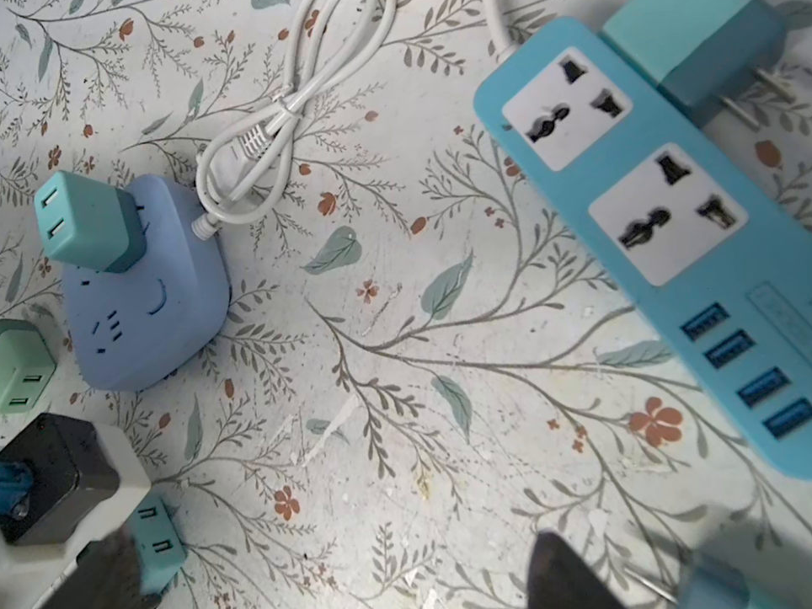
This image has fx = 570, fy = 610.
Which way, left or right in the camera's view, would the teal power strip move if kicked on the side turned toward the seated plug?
right
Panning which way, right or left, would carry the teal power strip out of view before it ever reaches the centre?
left
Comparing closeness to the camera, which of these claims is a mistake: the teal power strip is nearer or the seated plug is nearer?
the seated plug is nearer
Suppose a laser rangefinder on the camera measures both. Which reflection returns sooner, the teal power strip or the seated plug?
the teal power strip
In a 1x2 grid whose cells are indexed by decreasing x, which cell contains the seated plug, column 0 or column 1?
column 1
